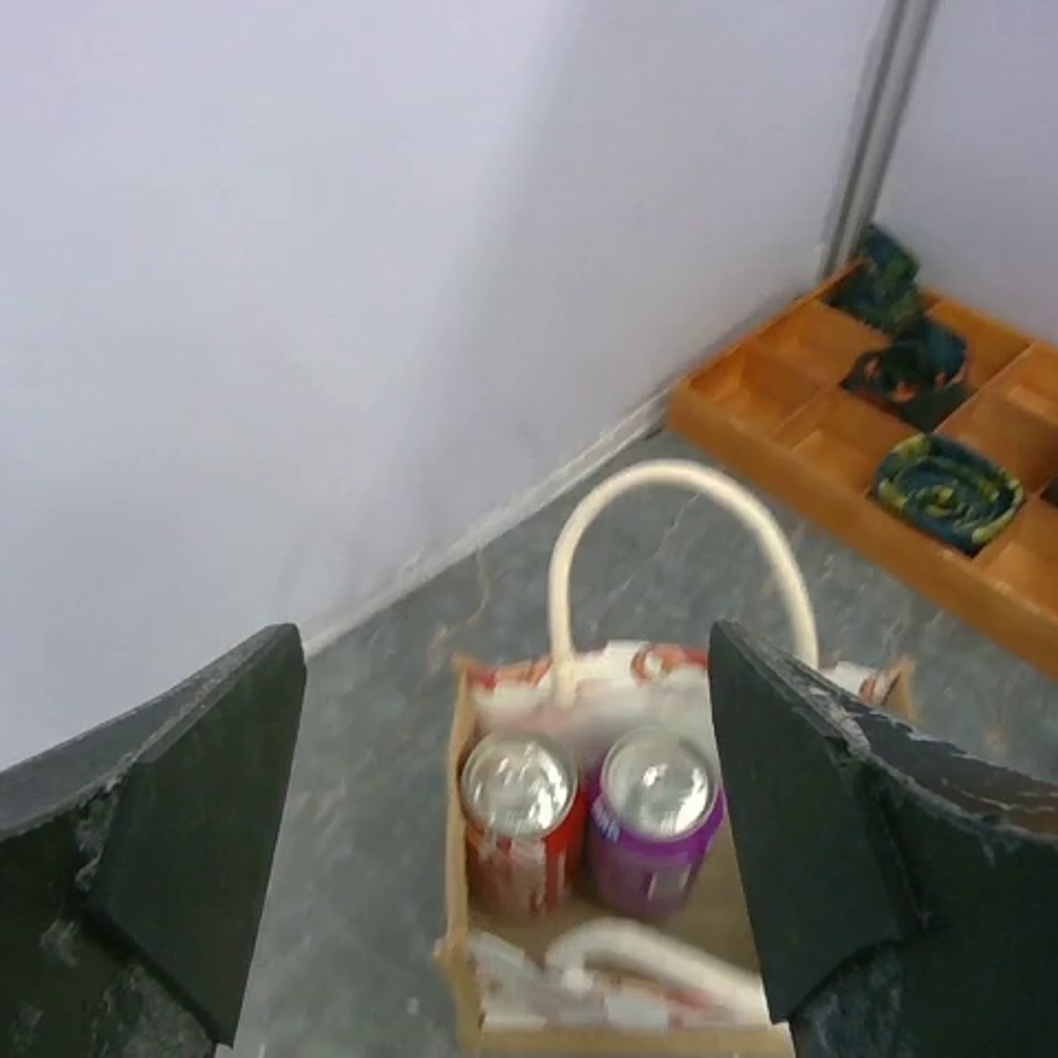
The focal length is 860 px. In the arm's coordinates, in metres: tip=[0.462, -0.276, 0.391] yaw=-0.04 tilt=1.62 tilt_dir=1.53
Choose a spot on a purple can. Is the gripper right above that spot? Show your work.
Purple can: at (655, 807)
Going straight down, the gripper lands at: (545, 991)
Offset right in the image ≈ 0.052 m
Offset up in the image ≈ 0.082 m
Image right, in the arm's axes = (cos(yaw), sin(yaw)) = (cos(-0.04), sin(-0.04)) = (0.999, -0.040)
Image up, in the arm's axes = (-sin(yaw), cos(yaw)) = (0.040, 0.999)
Move = offset right × image right + offset up × image up = 0.052 × (0.999, -0.040) + 0.082 × (0.040, 0.999) = (0.055, 0.080) m
New position = tip + move = (0.462, -0.276) + (0.055, 0.080) = (0.517, -0.196) m
Distance to move = √(0.055² + 0.080²) = 0.097 m
Lined up (within 0.02 m)? 0.097 ≥ 0.02, so no
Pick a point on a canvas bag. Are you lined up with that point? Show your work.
Canvas bag: at (457, 898)
Going straight down, the gripper lands at: (545, 991)
Offset right in the image ≈ -0.034 m
Offset up in the image ≈ 0.035 m
Image right, in the arm's axes = (cos(yaw), sin(yaw)) = (cos(-0.04), sin(-0.04)) = (0.999, -0.040)
Image up, in the arm's axes = (-sin(yaw), cos(yaw)) = (0.040, 0.999)
Move = offset right × image right + offset up × image up = -0.034 × (0.999, -0.040) + 0.035 × (0.040, 0.999) = (-0.033, 0.036) m
New position = tip + move = (0.462, -0.276) + (-0.033, 0.036) = (0.429, -0.240) m
Distance to move = √((-0.033)² + 0.036²) = 0.049 m
Lined up (within 0.02 m)? 0.049 ≥ 0.02, so no
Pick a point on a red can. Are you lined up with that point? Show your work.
Red can: at (521, 810)
Going straight down, the gripper lands at: (545, 991)
Offset right in the image ≈ -0.010 m
Offset up in the image ≈ 0.083 m
Image right, in the arm's axes = (cos(yaw), sin(yaw)) = (cos(-0.04), sin(-0.04)) = (0.999, -0.040)
Image up, in the arm's axes = (-sin(yaw), cos(yaw)) = (0.040, 0.999)
Move = offset right × image right + offset up × image up = -0.010 × (0.999, -0.040) + 0.083 × (0.040, 0.999) = (-0.007, 0.083) m
New position = tip + move = (0.462, -0.276) + (-0.007, 0.083) = (0.455, -0.193) m
Distance to move = √((-0.007)² + 0.083²) = 0.083 m
Lined up (within 0.02 m)? 0.083 ≥ 0.02, so no
